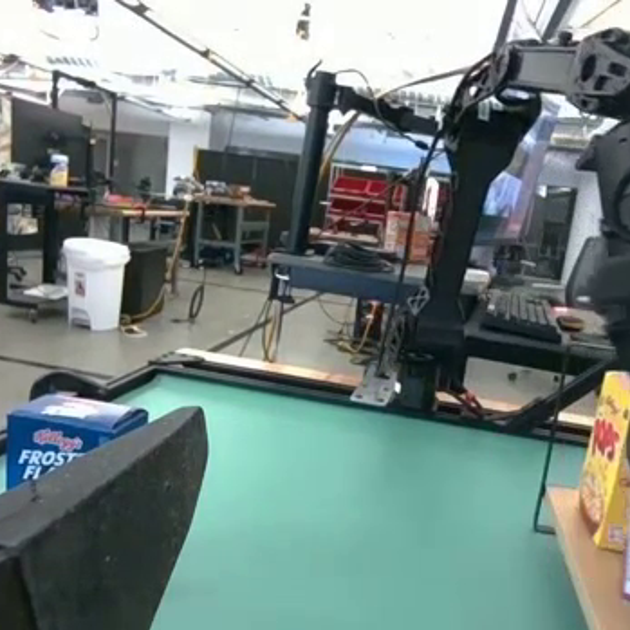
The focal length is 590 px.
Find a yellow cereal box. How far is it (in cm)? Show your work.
Pixel: (605, 481)
Edges: (601, 545), (616, 372)
Apparent span = sqrt((616 - 601)**2 + (545 - 372)**2) = 174 px
Real span ~ 13.3 cm
Distance from the camera = focal length * real span / apparent span = 590 * 13.3 / 174 = 45.1 cm
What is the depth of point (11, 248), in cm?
519.1
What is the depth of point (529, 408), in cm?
81.1
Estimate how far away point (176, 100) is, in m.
5.759
